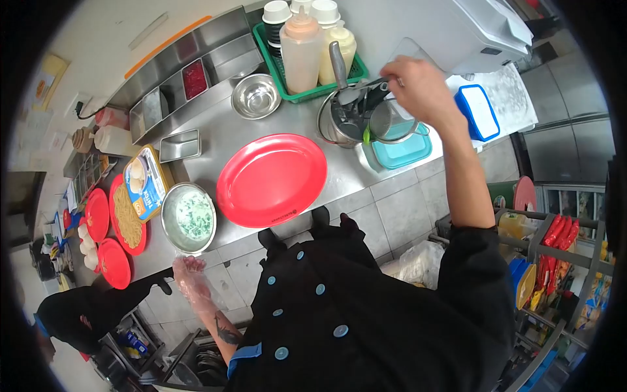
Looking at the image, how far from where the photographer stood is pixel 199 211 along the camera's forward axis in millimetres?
468

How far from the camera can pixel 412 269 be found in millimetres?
1059

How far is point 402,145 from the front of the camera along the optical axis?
469 mm

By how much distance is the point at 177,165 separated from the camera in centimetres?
49.3

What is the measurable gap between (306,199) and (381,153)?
22.1 centimetres

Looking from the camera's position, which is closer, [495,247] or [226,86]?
[495,247]

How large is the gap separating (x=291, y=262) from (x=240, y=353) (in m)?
0.220

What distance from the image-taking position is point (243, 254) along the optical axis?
4.553ft

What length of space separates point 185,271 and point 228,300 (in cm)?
123.4

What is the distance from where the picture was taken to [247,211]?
1.592 feet

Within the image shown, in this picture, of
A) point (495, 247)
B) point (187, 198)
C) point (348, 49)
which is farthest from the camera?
point (187, 198)

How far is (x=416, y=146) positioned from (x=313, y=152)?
275 millimetres

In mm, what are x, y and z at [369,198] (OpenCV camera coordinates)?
(389, -54, 1371)

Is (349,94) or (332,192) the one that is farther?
(332,192)

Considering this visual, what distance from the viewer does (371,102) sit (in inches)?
15.03

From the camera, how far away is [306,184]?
48.7 cm

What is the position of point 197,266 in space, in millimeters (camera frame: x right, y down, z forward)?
(-305, 159, 448)

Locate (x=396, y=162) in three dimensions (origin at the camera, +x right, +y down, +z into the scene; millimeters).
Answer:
(210, -110, 472)

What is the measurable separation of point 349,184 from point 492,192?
165.2cm

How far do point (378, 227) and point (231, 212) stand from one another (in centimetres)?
114.1

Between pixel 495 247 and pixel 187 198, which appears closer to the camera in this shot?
pixel 495 247

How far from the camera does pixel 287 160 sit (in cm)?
47.8

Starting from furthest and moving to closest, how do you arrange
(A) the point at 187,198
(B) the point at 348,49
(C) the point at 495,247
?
1. (A) the point at 187,198
2. (B) the point at 348,49
3. (C) the point at 495,247
